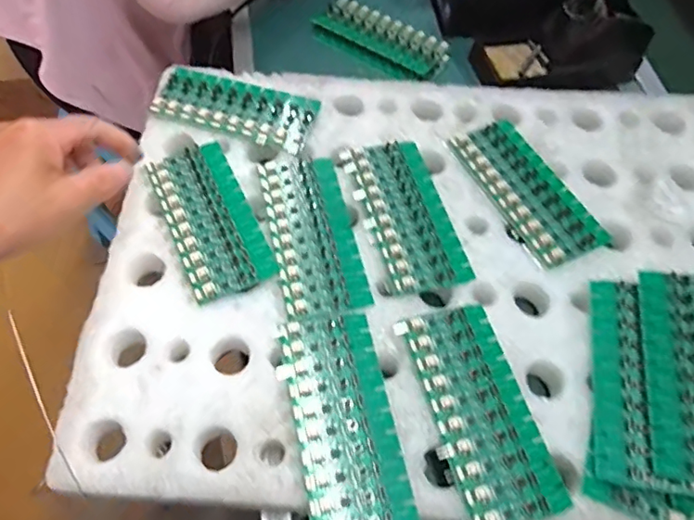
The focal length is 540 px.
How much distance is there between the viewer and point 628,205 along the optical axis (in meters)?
0.444

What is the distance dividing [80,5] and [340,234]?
498mm

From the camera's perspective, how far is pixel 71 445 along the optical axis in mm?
316

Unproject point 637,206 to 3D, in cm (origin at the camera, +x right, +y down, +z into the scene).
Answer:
(22.9, -4.2, 44.2)

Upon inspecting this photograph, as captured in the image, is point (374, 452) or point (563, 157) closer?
point (374, 452)

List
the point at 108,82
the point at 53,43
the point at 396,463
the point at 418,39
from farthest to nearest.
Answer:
the point at 108,82 > the point at 53,43 > the point at 418,39 > the point at 396,463

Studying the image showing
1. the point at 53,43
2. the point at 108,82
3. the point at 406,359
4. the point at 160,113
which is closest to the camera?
the point at 406,359

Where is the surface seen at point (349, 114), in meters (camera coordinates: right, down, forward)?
(0.001, -0.129, 0.481)

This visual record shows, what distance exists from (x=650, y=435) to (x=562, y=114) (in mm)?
288

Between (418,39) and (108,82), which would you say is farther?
(108,82)

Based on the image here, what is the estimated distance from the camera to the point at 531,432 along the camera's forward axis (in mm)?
342

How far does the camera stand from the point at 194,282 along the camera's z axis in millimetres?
372

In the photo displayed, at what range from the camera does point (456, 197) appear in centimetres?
43.8

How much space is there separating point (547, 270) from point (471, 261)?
5.6cm

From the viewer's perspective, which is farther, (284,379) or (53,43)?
(53,43)

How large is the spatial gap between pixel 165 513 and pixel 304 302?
84.1 centimetres

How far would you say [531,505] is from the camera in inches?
12.45

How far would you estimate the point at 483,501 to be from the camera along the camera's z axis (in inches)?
12.29

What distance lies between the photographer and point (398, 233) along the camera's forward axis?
0.410 metres

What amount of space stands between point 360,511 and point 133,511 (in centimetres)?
89.2

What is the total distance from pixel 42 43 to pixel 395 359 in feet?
2.100

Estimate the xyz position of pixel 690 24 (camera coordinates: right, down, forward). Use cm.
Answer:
(51.4, -35.3, 85.4)

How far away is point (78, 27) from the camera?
67.6cm
